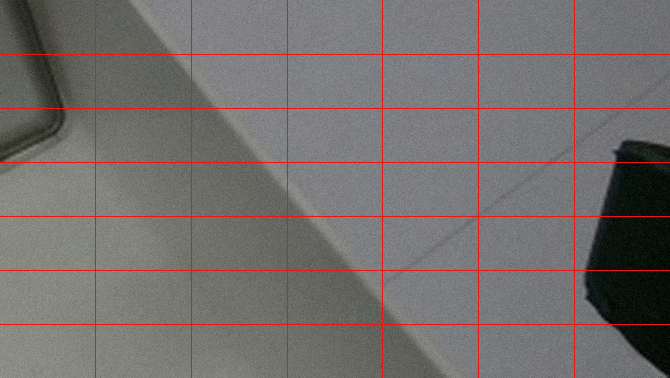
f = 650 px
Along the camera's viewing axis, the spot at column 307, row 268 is 162 mm out.
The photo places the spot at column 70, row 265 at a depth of 223 mm.
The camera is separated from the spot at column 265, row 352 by 207 mm.
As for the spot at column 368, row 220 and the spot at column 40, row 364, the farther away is the spot at column 368, row 220.
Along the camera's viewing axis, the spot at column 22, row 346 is 203 mm out.
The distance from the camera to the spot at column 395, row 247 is 268 mm.
